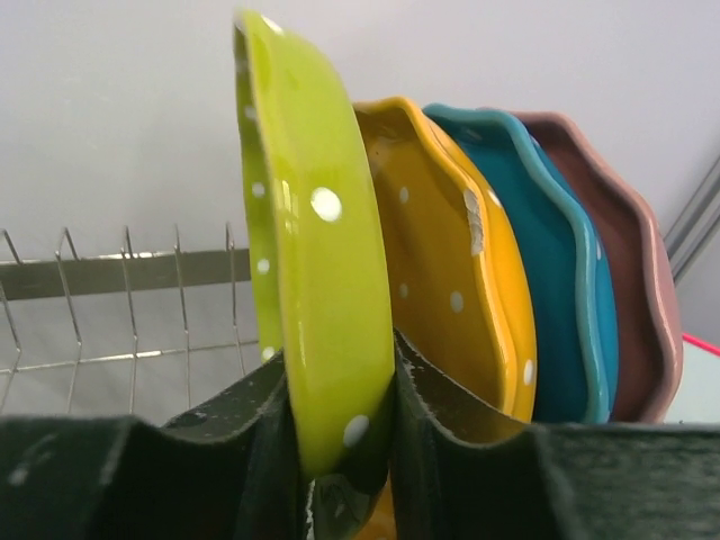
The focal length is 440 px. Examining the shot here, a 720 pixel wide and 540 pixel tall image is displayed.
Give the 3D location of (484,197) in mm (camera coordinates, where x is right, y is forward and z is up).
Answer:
(35, 125, 22)

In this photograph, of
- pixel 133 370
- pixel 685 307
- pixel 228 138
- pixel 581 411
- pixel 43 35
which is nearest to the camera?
pixel 581 411

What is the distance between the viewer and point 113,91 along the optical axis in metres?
0.251

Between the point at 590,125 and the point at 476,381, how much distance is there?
0.357 metres

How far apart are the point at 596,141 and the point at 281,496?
0.432 meters

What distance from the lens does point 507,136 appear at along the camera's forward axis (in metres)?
0.157

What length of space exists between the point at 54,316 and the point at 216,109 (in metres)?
0.200

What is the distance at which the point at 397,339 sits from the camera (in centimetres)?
12.7

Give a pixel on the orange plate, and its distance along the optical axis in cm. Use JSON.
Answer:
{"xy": [451, 281], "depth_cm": 13.0}

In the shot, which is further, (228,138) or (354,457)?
(228,138)

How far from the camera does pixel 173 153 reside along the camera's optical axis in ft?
0.931

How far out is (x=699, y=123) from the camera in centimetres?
43.1

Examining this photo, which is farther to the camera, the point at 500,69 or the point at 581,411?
the point at 500,69

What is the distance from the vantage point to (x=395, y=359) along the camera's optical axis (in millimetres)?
109

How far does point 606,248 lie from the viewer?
0.148 metres

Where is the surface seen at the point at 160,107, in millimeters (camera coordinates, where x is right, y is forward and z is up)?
(-121, 265, 101)

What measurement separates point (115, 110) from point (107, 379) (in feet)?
0.772

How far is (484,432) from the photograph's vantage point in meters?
0.066

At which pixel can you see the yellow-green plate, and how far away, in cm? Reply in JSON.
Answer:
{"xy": [309, 270], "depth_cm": 9.1}
